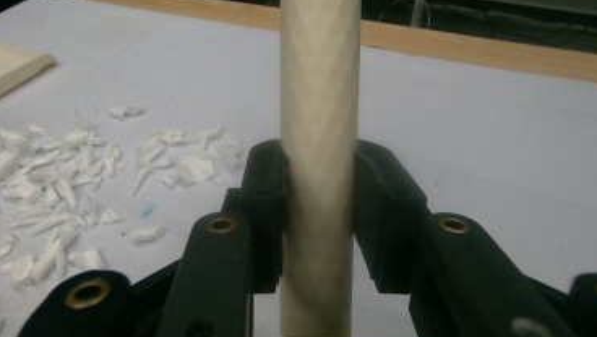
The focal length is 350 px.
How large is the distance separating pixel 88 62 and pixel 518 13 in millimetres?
1667

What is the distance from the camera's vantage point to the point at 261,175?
0.085 metres

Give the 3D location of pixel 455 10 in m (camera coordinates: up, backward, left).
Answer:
(0.683, -1.518, -0.674)

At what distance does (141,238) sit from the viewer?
0.231 metres

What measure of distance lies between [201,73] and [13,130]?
184mm

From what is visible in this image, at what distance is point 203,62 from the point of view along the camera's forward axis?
38.2cm

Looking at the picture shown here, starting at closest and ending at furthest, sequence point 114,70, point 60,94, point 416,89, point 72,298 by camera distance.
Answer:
point 72,298 < point 416,89 < point 60,94 < point 114,70

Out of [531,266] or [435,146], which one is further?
[435,146]

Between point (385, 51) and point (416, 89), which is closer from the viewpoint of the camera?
point (416, 89)

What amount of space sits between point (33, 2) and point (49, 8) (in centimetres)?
4.8

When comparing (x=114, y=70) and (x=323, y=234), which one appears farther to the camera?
(x=114, y=70)

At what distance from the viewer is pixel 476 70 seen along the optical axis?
0.345 meters

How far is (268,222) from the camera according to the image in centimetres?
7.7

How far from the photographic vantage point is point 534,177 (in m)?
0.253

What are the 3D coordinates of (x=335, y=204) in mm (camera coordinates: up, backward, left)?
(-10, -93, -9)

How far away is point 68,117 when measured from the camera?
0.328 metres

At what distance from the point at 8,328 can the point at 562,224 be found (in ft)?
1.115

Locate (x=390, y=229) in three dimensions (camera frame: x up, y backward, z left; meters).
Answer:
(-0.013, -0.077, -0.020)

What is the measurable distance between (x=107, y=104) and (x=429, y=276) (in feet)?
1.159

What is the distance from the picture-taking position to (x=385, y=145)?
11.13 inches

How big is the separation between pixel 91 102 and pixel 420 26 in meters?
1.504

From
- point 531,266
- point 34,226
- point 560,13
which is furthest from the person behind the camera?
point 560,13

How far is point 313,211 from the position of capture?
0.093 meters
